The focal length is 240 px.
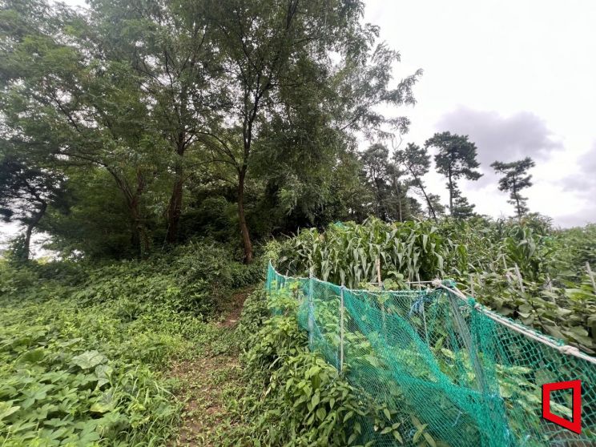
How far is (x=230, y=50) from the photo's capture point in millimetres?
6619

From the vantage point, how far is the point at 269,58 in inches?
257

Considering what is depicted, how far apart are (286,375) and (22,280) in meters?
8.57

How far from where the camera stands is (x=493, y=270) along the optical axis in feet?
11.0

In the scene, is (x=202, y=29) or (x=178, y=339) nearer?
(x=178, y=339)

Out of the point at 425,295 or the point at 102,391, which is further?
the point at 102,391

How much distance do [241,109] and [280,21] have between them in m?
2.46

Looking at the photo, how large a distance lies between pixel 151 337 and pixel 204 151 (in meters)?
7.04

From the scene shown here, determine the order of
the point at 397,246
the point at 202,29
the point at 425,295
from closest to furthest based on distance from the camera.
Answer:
the point at 425,295, the point at 397,246, the point at 202,29

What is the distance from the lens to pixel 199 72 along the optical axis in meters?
6.80

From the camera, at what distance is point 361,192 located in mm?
14519

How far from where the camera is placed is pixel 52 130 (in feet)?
20.5

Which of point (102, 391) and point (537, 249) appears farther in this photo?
point (537, 249)

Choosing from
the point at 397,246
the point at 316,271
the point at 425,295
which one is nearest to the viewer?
the point at 425,295

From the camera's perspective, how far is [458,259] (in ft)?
11.3

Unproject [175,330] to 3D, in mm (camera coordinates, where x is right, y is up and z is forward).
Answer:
(-2088, -1826, 4092)

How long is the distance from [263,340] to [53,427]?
6.03 feet

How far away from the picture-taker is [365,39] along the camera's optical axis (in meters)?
6.23

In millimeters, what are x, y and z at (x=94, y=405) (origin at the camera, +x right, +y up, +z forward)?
(-1815, -1621, 2133)

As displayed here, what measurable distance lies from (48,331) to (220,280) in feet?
9.45

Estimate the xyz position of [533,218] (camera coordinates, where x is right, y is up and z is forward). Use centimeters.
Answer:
(809, 18, 824)

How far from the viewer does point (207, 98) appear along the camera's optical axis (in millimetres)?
7120

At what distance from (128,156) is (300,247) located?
16.0 ft
